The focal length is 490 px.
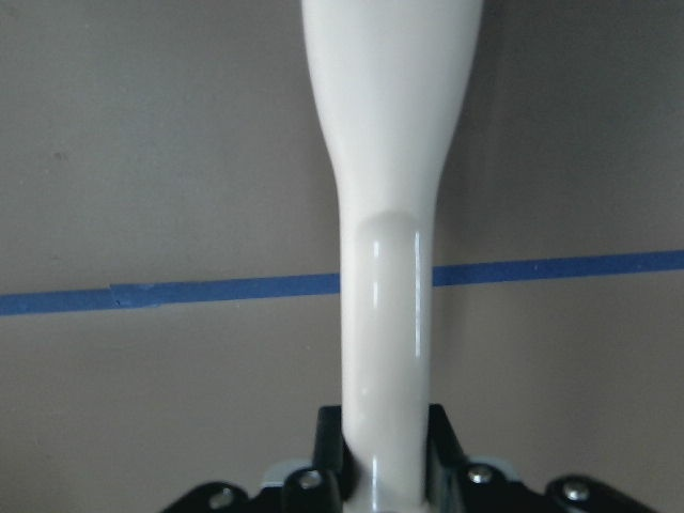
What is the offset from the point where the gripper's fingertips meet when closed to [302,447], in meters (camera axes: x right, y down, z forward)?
(-0.033, 0.036, 0.084)

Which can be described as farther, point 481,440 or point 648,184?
point 481,440

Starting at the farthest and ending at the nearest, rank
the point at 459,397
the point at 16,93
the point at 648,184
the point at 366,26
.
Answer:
the point at 459,397
the point at 648,184
the point at 16,93
the point at 366,26

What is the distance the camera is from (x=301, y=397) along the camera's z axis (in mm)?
228

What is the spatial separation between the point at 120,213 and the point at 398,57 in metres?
0.120

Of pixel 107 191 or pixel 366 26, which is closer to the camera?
pixel 366 26

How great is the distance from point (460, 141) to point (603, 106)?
5.2cm

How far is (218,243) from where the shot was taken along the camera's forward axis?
187mm

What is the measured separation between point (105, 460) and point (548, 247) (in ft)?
0.740

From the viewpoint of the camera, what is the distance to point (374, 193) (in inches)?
4.56

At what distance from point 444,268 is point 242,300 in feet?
0.273

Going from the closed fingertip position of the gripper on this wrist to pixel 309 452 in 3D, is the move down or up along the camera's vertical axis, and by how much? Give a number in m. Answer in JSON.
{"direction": "down", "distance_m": 0.039}

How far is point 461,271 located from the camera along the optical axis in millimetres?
203

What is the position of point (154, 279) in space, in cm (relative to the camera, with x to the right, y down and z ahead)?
(-7.5, 1.0, 19.2)

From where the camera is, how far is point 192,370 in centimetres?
21.5

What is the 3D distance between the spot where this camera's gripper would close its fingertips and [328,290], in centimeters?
6.4

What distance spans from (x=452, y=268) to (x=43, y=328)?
16.7 cm

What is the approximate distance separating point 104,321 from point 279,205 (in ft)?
0.287

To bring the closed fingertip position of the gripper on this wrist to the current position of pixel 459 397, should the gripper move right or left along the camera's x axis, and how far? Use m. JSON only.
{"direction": "right", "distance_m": 0.042}

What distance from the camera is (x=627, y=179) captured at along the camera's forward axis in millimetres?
190

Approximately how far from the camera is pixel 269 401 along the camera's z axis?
22.8cm

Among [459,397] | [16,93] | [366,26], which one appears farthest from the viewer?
[459,397]

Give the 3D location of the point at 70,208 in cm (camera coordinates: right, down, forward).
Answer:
(-9.9, -1.6, 17.5)

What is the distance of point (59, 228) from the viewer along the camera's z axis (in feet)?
0.586

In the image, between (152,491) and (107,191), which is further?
(152,491)

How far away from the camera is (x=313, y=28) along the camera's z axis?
0.366 feet

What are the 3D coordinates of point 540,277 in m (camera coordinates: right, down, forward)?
(0.081, 0.010, 0.209)
